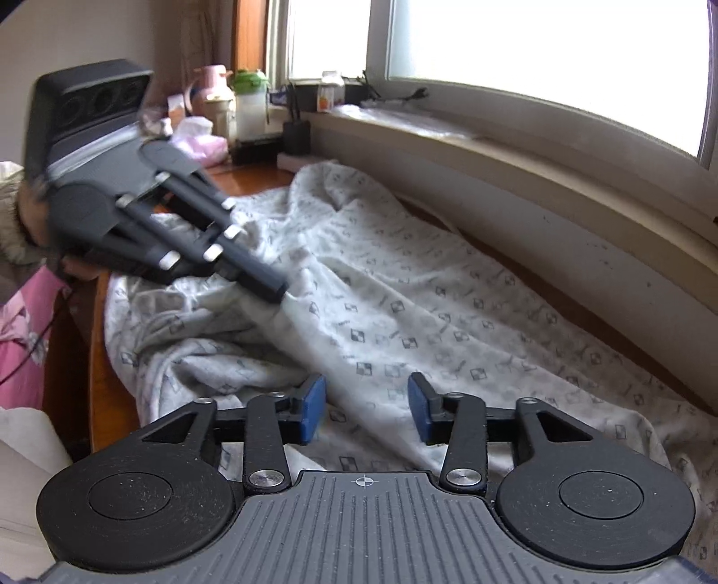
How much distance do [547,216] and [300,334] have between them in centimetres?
25.6

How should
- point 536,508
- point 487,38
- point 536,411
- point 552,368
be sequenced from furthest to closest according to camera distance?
point 487,38 → point 552,368 → point 536,411 → point 536,508

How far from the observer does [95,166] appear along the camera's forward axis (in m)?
0.135

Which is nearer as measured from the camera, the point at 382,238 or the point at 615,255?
the point at 615,255

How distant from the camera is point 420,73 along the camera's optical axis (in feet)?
1.640

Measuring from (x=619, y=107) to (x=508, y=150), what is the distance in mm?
169

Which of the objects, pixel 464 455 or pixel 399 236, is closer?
pixel 464 455

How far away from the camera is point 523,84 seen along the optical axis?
36.6 cm

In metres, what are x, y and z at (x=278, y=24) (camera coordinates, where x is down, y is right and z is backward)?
(-0.979, -0.301, -0.873)

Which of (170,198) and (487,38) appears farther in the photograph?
(487,38)

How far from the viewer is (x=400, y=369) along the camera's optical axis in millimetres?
200

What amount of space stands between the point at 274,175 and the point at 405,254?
0.348 m

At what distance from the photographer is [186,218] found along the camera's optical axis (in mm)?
193

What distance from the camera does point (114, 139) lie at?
0.150 metres

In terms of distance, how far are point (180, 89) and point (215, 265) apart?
1.509 metres

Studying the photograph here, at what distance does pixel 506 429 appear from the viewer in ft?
0.275

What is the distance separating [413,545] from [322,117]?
1.958ft

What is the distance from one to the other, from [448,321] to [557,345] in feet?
0.296

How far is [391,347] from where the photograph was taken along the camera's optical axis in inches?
8.62

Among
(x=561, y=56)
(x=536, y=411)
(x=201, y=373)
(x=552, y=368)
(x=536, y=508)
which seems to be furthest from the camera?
(x=561, y=56)

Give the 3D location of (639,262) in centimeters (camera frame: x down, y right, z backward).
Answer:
(-3.3, 23.6, -21.8)

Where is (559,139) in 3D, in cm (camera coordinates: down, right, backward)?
(-19.5, 23.9, -32.9)

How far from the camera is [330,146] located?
546 mm
